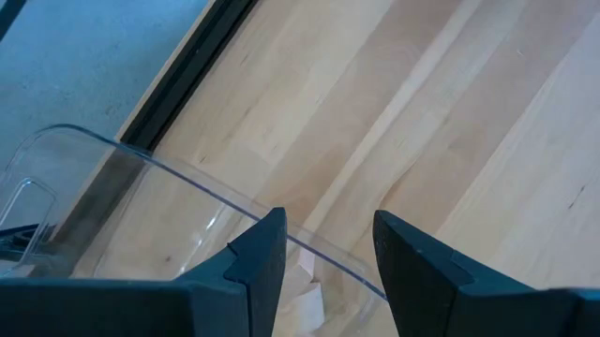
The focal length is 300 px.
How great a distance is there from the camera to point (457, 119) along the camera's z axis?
0.249 m

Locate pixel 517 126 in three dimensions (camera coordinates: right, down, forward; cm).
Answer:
(17.5, -3.7, 24.6)

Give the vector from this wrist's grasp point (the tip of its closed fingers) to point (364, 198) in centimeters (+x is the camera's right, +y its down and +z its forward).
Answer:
(4.1, 0.4, 14.2)

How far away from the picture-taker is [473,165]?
247 mm

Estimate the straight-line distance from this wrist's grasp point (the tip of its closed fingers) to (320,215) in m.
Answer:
0.145

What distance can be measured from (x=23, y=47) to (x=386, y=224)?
45.5 cm

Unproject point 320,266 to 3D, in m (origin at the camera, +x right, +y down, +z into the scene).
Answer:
(0.015, 0.079, 0.253)

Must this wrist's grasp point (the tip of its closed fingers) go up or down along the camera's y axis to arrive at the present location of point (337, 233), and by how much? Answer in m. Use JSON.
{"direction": "down", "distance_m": 0.033}

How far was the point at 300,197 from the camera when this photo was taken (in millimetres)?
255

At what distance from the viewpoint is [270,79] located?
10.18 inches

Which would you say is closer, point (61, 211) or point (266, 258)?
point (266, 258)

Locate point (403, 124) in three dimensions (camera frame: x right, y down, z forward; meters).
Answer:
(0.084, -0.040, 0.251)

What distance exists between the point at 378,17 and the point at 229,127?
0.157m

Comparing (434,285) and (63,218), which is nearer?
(434,285)

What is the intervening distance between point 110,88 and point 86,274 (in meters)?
0.190

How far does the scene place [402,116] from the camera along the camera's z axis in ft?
0.825

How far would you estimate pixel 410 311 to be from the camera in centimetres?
7.7

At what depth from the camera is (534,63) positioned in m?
0.246

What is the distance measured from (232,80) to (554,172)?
277 mm

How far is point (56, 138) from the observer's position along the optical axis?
0.264m

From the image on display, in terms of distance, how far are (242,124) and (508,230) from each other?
0.236 metres

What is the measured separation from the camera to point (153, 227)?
0.262m

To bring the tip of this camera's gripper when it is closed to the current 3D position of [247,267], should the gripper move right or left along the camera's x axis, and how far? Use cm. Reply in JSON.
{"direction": "left", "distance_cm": 2.2}

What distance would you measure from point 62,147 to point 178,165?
10.3 centimetres

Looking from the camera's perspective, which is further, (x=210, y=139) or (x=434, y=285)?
(x=210, y=139)
